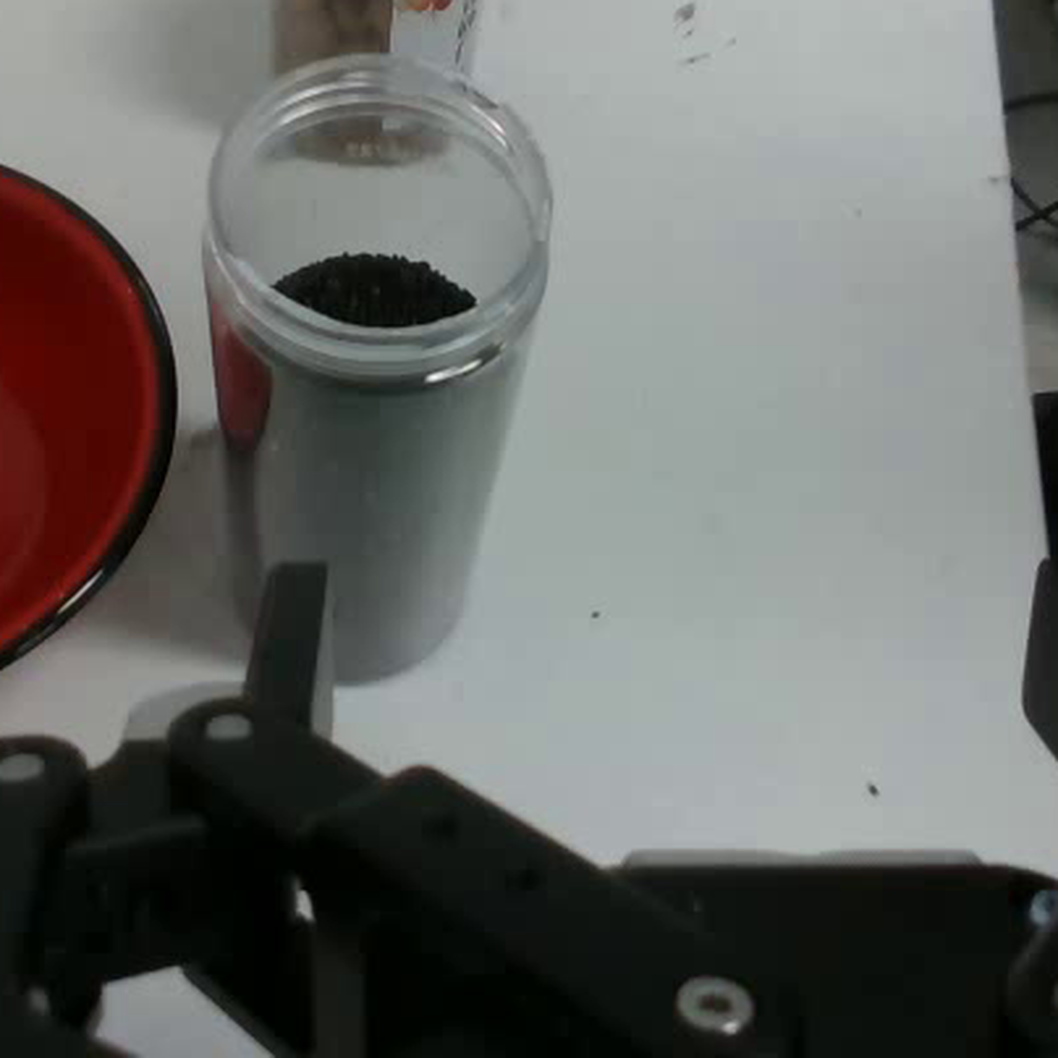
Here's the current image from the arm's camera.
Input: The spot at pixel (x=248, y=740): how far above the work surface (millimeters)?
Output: 273
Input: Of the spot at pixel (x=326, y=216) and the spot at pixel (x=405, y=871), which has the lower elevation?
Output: spot at pixel (x=326, y=216)
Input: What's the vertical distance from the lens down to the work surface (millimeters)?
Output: 406
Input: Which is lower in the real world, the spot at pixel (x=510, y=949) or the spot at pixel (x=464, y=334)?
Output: spot at pixel (x=464, y=334)
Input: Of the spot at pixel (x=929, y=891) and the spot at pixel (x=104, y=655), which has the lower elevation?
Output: spot at pixel (x=104, y=655)
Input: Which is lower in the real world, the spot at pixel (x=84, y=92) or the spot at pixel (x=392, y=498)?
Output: spot at pixel (x=84, y=92)
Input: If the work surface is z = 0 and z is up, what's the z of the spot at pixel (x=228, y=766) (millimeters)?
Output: 276
